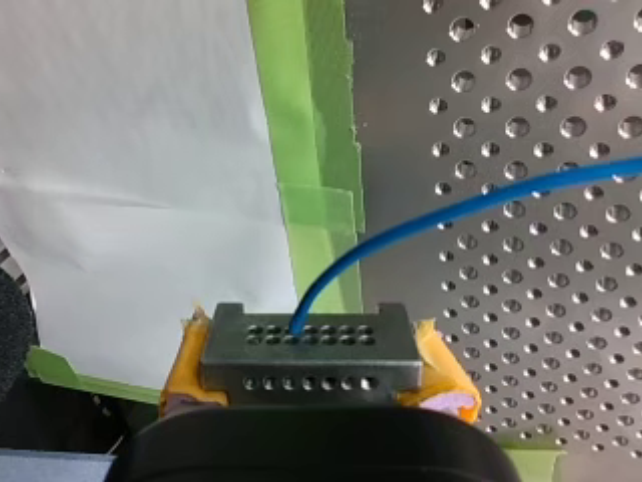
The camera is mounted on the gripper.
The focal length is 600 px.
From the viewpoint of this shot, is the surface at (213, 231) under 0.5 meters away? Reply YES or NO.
YES
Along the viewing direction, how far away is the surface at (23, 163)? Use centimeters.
38.5 centimeters
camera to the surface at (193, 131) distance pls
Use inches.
11.9 inches
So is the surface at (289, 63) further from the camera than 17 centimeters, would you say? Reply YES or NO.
YES
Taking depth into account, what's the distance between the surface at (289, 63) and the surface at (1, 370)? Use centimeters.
36.3 centimeters
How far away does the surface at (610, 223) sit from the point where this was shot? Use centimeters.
26.0 centimeters
